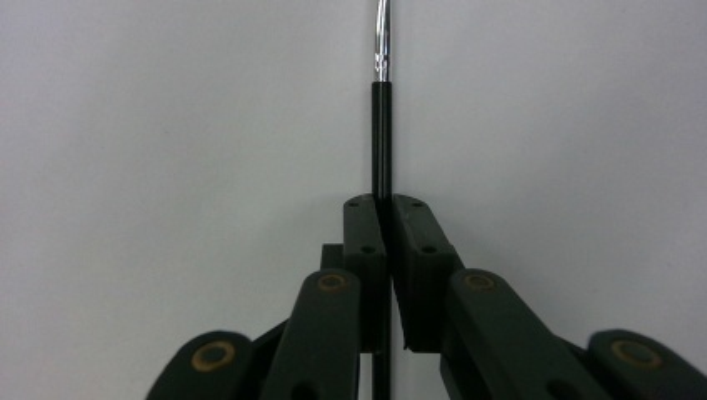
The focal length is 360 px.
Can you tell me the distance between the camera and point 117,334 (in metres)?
0.126

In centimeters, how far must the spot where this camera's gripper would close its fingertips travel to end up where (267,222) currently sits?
3.7

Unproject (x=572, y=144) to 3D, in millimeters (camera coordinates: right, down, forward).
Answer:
(64, -16, 105)

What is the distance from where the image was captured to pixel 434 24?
10.5 cm

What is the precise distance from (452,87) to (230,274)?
9.1 centimetres

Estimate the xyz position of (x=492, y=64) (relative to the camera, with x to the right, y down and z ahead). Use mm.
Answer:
(40, -40, 105)

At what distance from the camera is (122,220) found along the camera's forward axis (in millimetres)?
121

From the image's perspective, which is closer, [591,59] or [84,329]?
[591,59]

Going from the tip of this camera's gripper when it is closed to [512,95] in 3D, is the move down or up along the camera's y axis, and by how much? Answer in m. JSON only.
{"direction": "up", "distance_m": 0.038}

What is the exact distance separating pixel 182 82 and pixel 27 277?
3.52 inches

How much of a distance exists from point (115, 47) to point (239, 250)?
75mm

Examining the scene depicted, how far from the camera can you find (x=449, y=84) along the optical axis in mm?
106

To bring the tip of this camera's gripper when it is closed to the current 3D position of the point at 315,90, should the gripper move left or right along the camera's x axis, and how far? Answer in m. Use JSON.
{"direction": "left", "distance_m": 0.021}

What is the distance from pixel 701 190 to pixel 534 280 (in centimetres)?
5.3

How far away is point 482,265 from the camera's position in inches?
4.40

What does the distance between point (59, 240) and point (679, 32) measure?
0.202 m

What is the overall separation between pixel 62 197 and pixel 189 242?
0.047m

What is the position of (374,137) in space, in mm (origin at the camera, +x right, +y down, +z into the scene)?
(6, -19, 110)

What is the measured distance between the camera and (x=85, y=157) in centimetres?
11.9

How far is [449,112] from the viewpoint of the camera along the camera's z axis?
107 mm

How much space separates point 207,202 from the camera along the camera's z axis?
11.7cm

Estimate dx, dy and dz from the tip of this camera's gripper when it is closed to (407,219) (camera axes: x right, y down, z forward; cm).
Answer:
(0.3, -0.3, -2.9)

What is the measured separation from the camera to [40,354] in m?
0.130

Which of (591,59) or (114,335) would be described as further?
(114,335)
